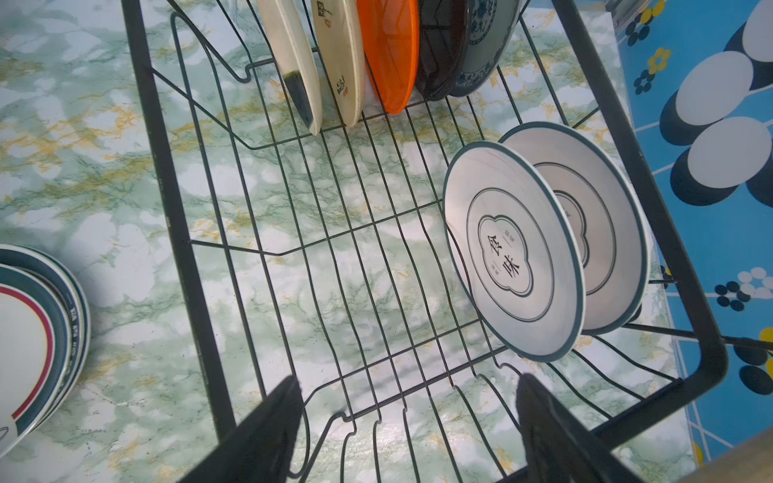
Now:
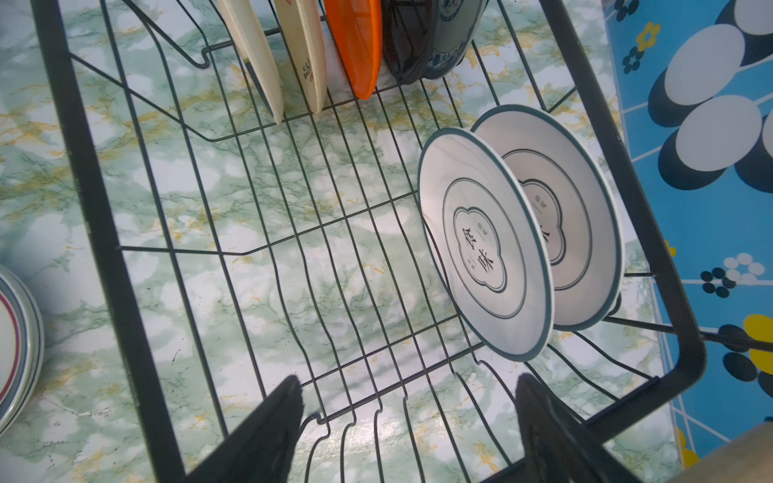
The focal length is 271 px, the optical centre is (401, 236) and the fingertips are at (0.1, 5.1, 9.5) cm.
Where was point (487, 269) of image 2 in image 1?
[512, 274]
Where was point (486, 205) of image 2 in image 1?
[514, 212]
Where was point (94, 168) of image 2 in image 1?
[169, 164]
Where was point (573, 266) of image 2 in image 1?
[597, 272]
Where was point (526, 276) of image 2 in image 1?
[554, 280]
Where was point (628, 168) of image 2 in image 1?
[649, 181]
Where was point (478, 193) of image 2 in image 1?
[506, 202]
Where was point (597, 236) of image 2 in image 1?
[621, 243]
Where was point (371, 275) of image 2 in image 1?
[396, 279]
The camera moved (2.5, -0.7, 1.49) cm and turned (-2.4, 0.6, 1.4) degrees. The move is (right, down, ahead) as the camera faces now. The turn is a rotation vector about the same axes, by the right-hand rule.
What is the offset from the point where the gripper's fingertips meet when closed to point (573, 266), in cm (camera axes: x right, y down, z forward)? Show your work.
Same point in image 1: (597, 272)
Lens distortion: small
Without the rotation = (597, 272) rotated by (2.4, -0.6, -1.4) degrees = (593, 256)
Disparity in x = 593 - 573 = 20 px
Pixels from centre = 593 - 401 = 192 px
Depth = (focal length · move right - pixels from centre · move ahead) / disparity = (271 · 2.5 - 192 · 1.49) / 20 = (677.5 - 286.08) / 20 = 391.42 / 20 = 19.6 cm
Right of the camera ≈ 12.4 cm
Down from the camera ≈ 2.0 cm
From the fingertips = (right, down, depth) - fingertips = (12.4, 2.0, 19.6) - (0.1, 5.1, 9.5) = (12.3, -3.1, 10.1) cm
Is that point where the fingertips would close? no
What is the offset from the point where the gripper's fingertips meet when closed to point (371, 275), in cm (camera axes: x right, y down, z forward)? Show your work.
Same point in image 1: (396, 279)
Lens distortion: small
Without the rotation = (396, 279) rotated by (2.4, -0.6, -1.4) degrees = (394, 268)
Disparity in x = 394 - 371 = 23 px
Pixels from centre = 394 - 401 = -7 px
Depth = (focal length · move right - pixels from centre · move ahead) / disparity = (271 · 2.5 - (-7) · 1.49) / 23 = (677.5 - (-10.43)) / 23 = 687.93 / 23 = 29.9 cm
Right of the camera ≈ -3.3 cm
Down from the camera ≈ 4.0 cm
From the fingertips = (right, down, depth) - fingertips = (-3.3, 4.0, 29.9) - (0.1, 5.1, 9.5) = (-3.4, -1.1, 20.4) cm
Is that point where the fingertips would close? no
